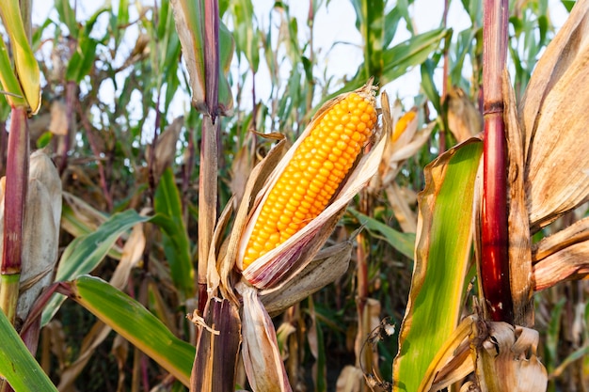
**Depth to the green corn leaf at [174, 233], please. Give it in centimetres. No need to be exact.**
~112 cm

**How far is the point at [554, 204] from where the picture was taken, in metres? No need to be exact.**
~0.61 m

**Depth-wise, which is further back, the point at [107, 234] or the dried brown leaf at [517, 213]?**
The point at [107, 234]

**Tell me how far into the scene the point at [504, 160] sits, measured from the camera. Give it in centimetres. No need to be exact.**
~61 cm

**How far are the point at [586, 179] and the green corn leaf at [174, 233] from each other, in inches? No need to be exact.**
~26 in

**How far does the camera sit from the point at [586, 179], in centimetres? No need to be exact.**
~61 cm

